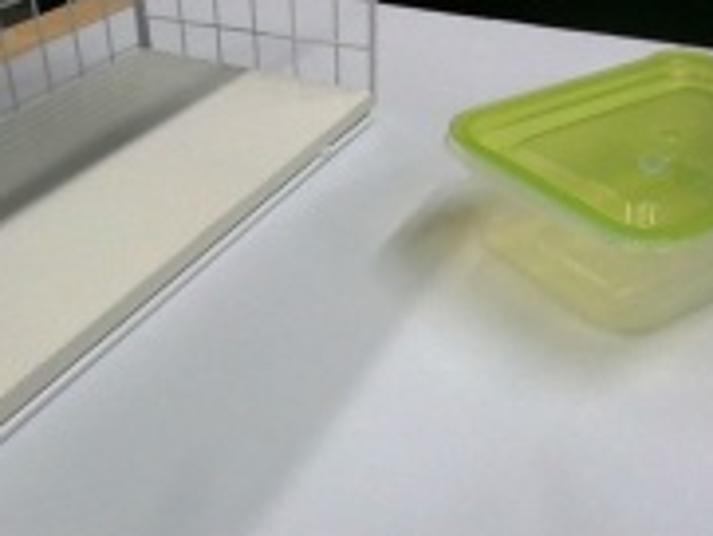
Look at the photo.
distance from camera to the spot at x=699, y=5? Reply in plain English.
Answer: The camera sees the spot at x=699, y=5 at a depth of 64.8 centimetres.
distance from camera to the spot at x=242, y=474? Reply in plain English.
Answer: The camera sees the spot at x=242, y=474 at a depth of 25.5 centimetres.
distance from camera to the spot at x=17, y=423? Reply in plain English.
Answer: The camera sees the spot at x=17, y=423 at a depth of 26.6 centimetres.
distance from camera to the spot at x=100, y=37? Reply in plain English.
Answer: The camera sees the spot at x=100, y=37 at a depth of 52.3 centimetres.
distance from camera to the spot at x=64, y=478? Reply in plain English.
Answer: The camera sees the spot at x=64, y=478 at a depth of 25.3 centimetres.
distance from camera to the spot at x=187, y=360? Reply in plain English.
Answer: The camera sees the spot at x=187, y=360 at a depth of 29.5 centimetres.
